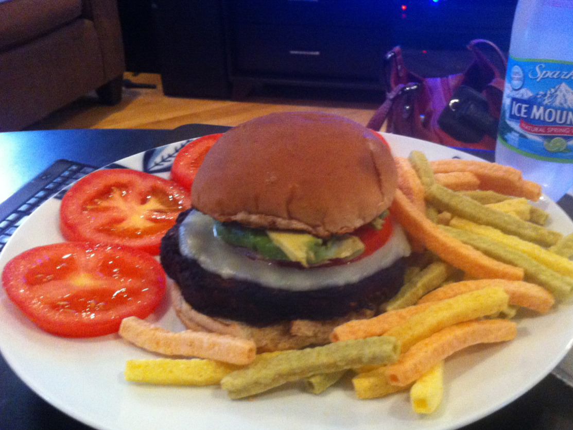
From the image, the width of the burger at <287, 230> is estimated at 4.4 inches.
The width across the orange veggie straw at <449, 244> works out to 0.4 inches.
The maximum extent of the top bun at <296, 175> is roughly 3.2 inches.
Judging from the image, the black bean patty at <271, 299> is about 3.8 inches long.
